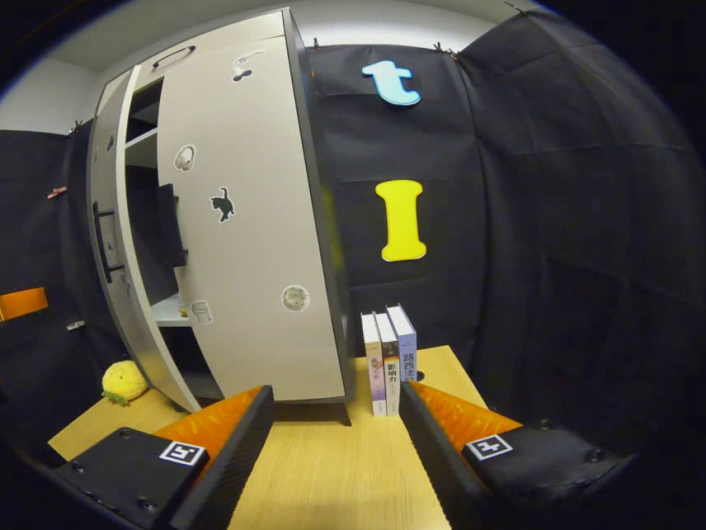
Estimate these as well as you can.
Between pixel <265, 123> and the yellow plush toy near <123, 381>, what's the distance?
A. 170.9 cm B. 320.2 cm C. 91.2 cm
C

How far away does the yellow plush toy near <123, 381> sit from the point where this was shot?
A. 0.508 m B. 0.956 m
A

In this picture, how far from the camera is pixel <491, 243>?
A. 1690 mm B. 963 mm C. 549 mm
B

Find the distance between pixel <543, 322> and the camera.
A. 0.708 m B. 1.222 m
A

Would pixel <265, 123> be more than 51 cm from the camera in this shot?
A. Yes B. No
B

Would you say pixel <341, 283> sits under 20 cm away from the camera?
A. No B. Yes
A

